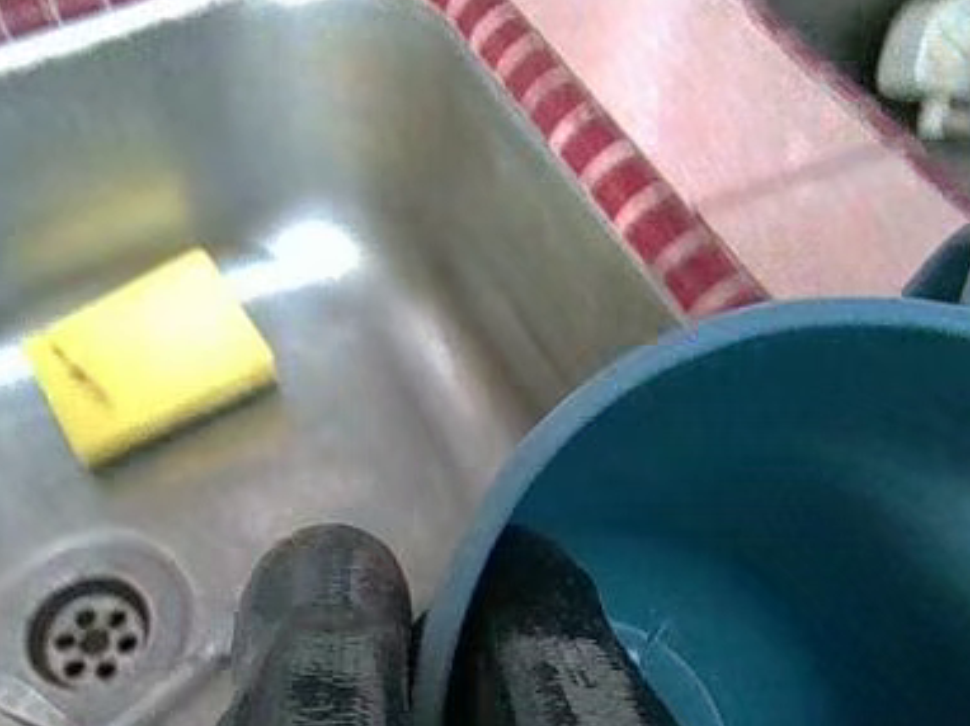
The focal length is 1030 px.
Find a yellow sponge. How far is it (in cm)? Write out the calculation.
Pixel: (161, 354)
Opposite edges: (50, 407), (241, 312)
Apparent size = √((241 - 50)² + (407 - 312)²) = 213 px
Actual size ≈ 9.2 cm
Distance = focal length × actual size / apparent size = 1030 × 9.2 / 213 = 44.5 cm
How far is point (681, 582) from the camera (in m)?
0.123
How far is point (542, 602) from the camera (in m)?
0.071
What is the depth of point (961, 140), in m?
0.481
